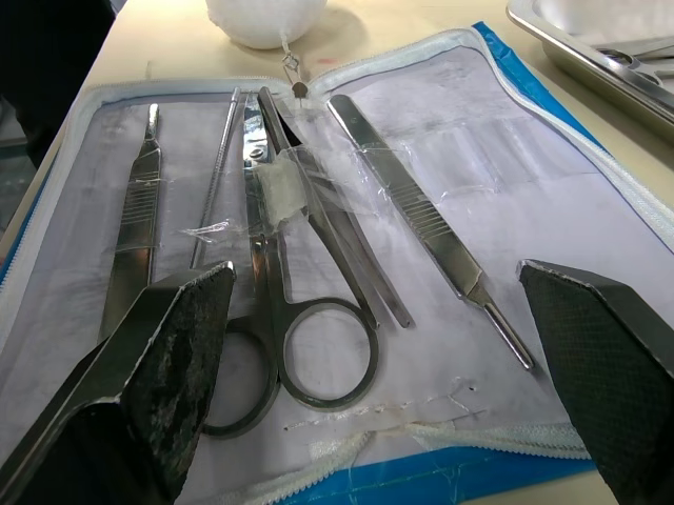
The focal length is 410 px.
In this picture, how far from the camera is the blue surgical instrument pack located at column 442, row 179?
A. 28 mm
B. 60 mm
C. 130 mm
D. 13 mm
C
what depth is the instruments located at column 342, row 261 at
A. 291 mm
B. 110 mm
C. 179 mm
B
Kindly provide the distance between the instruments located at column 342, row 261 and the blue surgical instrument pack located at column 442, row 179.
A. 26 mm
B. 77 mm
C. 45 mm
C
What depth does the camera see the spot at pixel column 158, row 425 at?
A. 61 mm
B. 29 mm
A
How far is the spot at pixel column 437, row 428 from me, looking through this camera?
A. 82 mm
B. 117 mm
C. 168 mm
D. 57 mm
A
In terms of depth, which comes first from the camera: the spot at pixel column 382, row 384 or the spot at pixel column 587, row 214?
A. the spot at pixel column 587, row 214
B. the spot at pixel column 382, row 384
B
